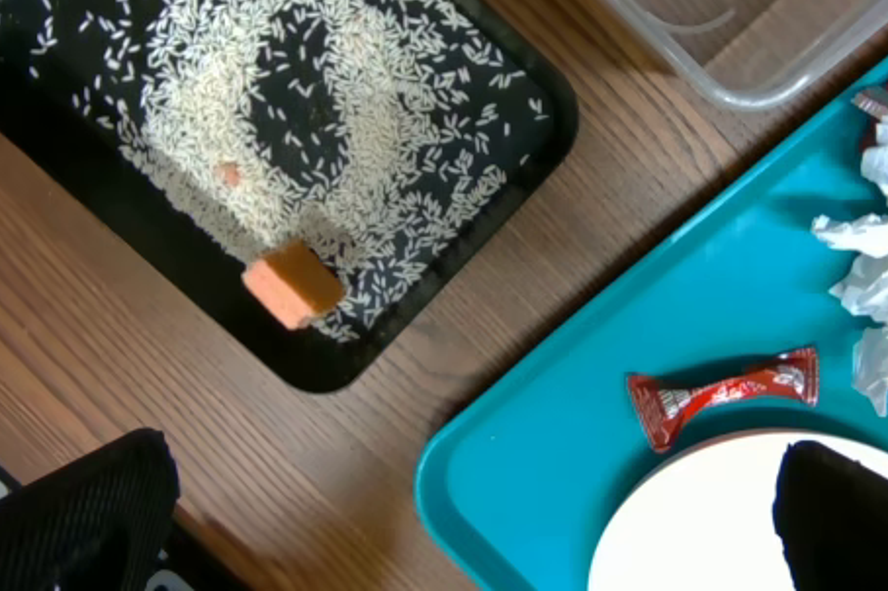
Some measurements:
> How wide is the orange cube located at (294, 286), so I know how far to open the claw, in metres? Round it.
0.04 metres
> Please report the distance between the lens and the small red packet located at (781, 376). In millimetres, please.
297 millimetres
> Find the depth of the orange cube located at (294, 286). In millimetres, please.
288 millimetres
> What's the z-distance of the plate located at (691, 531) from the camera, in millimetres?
325 millimetres
